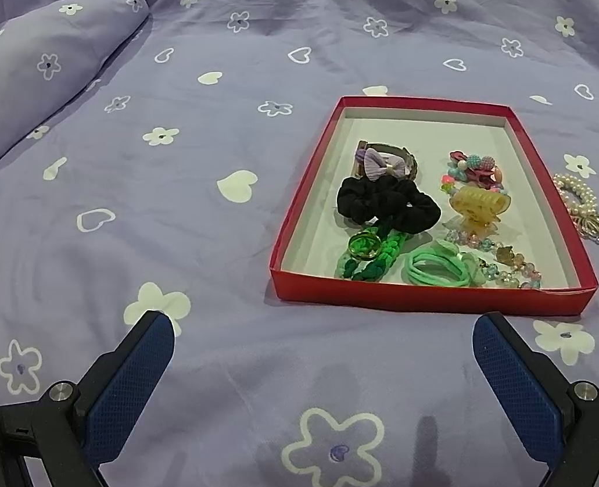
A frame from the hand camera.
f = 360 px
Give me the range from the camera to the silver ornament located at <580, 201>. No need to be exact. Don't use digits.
two hundred seventy-two millimetres
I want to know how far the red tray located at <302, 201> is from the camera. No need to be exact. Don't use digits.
two hundred eighty-one millimetres
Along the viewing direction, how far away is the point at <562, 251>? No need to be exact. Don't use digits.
two hundred sixteen millimetres
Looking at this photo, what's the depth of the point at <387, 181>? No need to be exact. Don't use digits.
two hundred eighty-five millimetres
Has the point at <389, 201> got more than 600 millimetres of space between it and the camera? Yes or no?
no
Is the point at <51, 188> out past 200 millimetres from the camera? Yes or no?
yes
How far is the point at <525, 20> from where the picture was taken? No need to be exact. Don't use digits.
four hundred fifty-seven millimetres
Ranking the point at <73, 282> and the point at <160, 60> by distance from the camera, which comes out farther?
the point at <160, 60>
